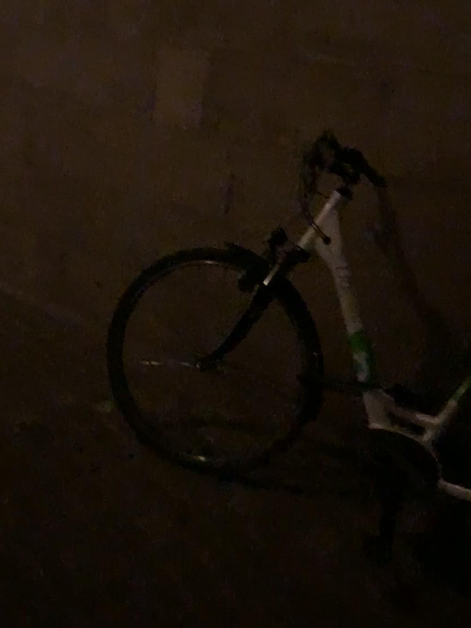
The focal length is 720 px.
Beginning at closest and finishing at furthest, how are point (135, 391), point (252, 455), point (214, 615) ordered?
point (214, 615) < point (252, 455) < point (135, 391)

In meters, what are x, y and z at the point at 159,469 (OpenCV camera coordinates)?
(-0.24, 0.49, 2.28)

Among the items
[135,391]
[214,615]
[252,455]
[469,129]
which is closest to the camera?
[214,615]

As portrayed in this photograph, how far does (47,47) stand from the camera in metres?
2.97

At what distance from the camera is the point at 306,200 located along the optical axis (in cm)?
238

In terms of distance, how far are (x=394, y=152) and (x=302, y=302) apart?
1.89ft

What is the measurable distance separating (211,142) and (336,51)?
0.57 m

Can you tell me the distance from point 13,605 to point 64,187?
1855 mm

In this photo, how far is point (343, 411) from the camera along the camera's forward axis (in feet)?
8.27

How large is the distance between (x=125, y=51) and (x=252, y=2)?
588 millimetres

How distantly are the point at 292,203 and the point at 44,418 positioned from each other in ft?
3.67

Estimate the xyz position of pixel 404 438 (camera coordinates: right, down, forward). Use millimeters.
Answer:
(442, 325, 1924)

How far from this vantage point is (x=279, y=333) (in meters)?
2.65

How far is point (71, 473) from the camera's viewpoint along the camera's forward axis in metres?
2.20

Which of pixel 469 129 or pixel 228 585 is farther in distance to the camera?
pixel 469 129

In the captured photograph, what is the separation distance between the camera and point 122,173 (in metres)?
2.87

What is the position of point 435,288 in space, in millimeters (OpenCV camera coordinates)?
(615, -78, 2250)

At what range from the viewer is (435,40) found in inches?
82.7

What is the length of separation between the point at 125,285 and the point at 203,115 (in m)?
0.79

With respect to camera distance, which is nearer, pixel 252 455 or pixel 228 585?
pixel 228 585

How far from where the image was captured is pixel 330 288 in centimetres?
251

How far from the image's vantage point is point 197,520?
6.80 feet
